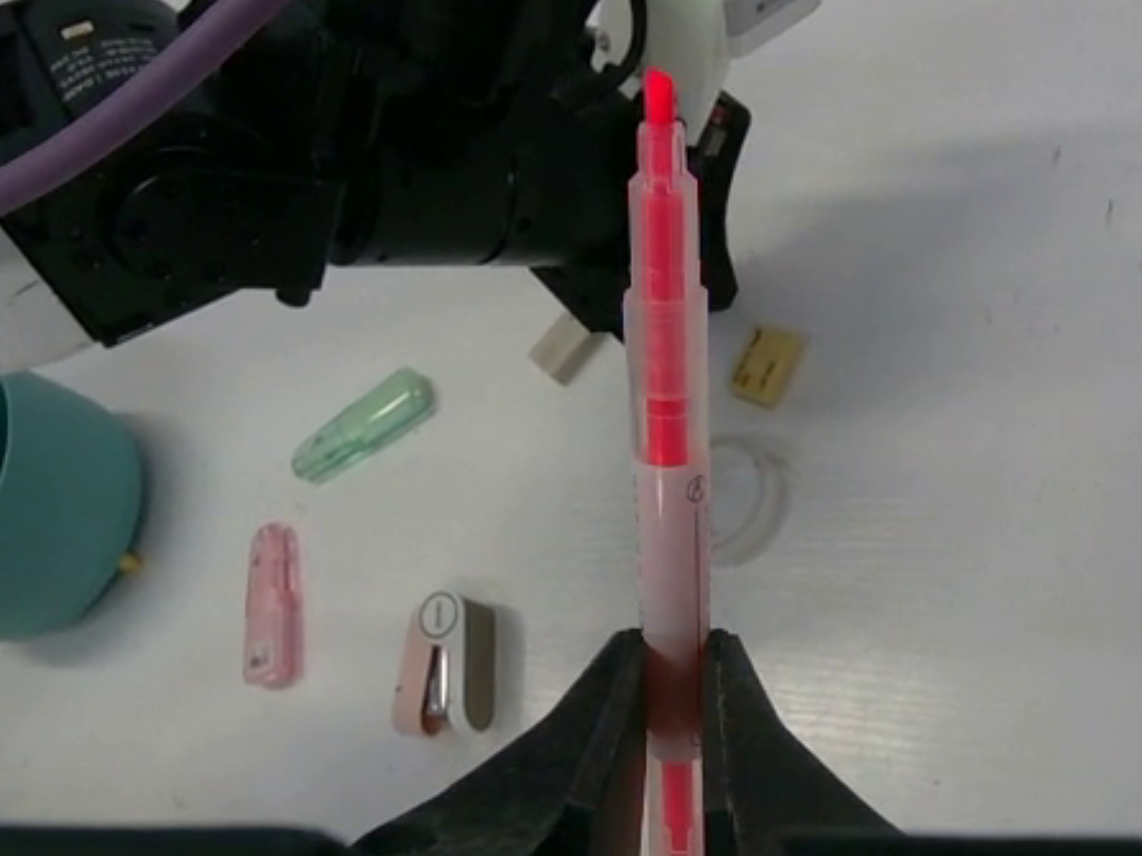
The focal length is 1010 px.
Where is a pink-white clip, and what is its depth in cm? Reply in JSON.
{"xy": [274, 652], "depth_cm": 49.6}
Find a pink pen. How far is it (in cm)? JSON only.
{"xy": [668, 305], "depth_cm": 12.1}
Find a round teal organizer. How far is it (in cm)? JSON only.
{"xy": [8, 479], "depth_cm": 47.7}
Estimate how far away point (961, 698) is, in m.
0.384
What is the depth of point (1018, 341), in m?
0.414
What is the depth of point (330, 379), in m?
0.545
